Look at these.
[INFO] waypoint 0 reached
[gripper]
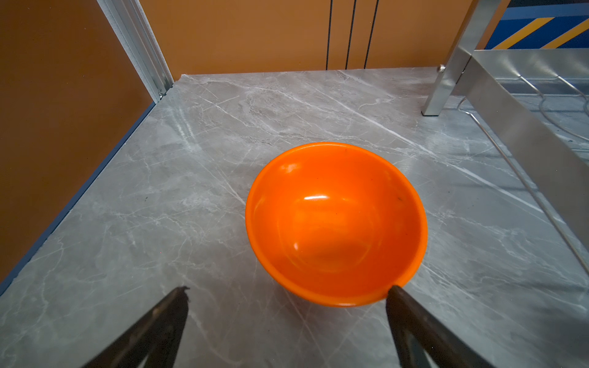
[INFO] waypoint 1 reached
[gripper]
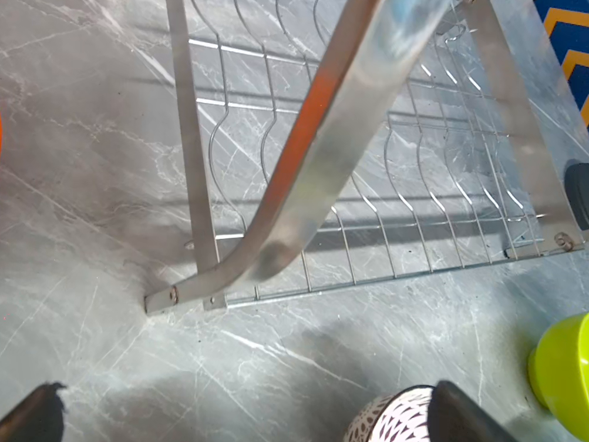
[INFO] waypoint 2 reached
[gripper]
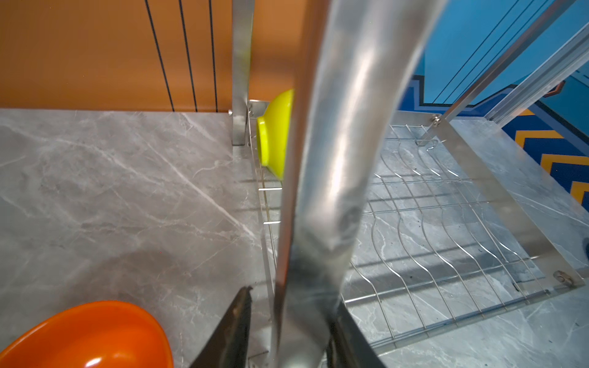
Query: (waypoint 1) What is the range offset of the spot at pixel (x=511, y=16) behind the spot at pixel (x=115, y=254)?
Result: About 16.0 in.
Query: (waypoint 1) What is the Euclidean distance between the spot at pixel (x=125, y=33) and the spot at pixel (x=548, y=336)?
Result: Straight line: 17.4 in.
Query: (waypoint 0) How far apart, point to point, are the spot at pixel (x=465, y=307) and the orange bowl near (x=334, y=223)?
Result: Roughly 4.0 in.
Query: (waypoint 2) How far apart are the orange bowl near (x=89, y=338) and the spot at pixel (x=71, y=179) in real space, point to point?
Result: Approximately 7.3 in.
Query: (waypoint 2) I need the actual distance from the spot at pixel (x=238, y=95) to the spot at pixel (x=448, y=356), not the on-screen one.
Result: Close to 14.7 in.
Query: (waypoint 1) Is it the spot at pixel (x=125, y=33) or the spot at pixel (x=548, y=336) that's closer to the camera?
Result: The spot at pixel (x=125, y=33) is nearer the lens.
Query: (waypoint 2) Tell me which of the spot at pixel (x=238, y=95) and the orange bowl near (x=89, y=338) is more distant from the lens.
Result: The spot at pixel (x=238, y=95) is further away.
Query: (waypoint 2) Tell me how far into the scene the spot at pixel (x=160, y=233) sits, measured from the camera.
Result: About 9.2 in.
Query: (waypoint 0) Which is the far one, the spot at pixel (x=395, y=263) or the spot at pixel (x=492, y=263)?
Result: That's the spot at pixel (x=492, y=263).
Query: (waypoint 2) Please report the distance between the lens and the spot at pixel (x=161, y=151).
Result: Somewhere near 11.4 in.
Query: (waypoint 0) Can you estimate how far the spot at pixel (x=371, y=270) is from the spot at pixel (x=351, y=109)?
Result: Roughly 9.1 in.
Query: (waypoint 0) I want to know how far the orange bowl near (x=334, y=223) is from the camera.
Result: About 6.4 in from the camera.
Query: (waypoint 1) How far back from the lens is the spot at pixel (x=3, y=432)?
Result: The spot at pixel (x=3, y=432) sits about 2.8 in away.
